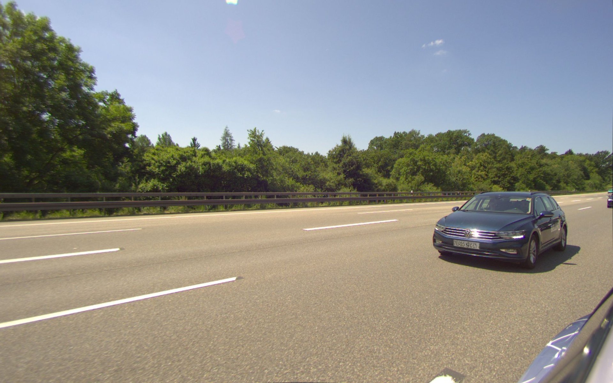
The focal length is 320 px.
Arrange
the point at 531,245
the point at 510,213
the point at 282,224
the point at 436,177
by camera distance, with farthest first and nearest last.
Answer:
the point at 436,177 → the point at 282,224 → the point at 510,213 → the point at 531,245

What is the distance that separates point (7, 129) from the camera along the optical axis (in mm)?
16907

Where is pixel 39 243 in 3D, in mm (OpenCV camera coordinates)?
(-6708, 1366, 8079)

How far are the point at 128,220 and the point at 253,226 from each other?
5.86 metres

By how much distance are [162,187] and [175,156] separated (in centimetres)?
242

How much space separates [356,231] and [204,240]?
5.03 meters

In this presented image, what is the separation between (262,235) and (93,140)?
62.2 feet

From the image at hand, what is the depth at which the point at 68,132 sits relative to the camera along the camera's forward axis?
23021 millimetres

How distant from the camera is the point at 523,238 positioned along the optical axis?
599 cm

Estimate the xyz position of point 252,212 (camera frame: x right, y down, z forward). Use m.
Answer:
(-2.89, 1.39, 18.32)

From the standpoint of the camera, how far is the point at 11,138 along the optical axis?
55.0 ft

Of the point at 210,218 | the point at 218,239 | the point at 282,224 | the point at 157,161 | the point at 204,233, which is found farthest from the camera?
the point at 157,161

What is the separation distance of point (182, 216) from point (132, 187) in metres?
7.15

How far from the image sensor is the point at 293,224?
1277 cm

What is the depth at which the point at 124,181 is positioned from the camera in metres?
22.9

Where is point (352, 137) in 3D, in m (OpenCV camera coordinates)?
(6.15, -6.00, 38.99)

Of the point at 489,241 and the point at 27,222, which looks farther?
the point at 27,222

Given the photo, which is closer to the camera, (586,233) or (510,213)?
(510,213)

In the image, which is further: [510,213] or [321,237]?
[321,237]

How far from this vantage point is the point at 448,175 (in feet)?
170

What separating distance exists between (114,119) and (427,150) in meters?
44.4

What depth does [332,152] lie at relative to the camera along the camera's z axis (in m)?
38.5

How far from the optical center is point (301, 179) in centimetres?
3395
